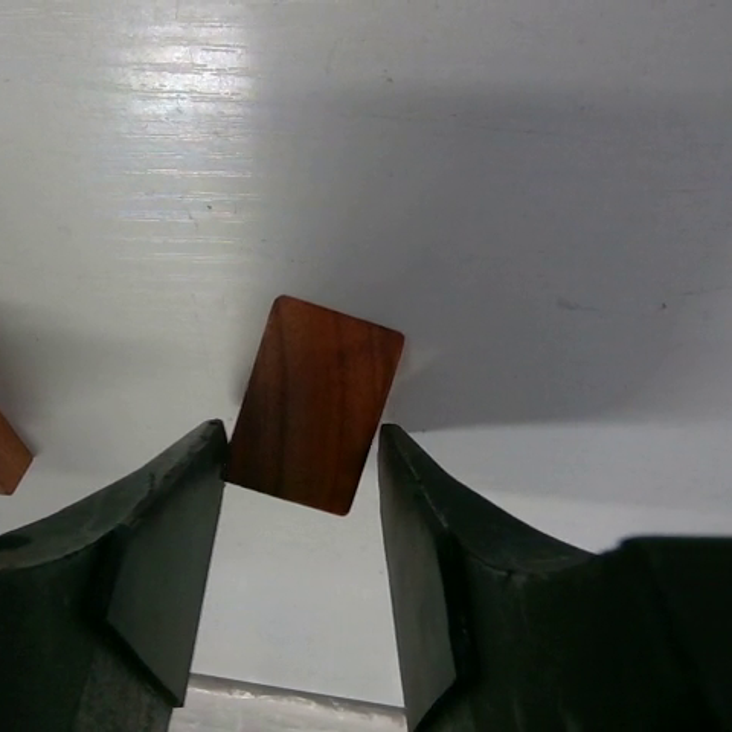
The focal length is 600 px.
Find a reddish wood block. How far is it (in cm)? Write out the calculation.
Position in the image: (325, 366)
Opposite edges: (283, 499), (341, 314)
Span in the image = sqrt((341 - 283)**2 + (499 - 314)**2) = 194 px
True span ~ 4.2 cm
Depth = focal length * true span / span in the image = 600 * 4.2 / 194 = 13.0 cm
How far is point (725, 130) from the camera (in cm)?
8.9
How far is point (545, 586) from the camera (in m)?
0.04
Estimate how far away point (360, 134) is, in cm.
9.9
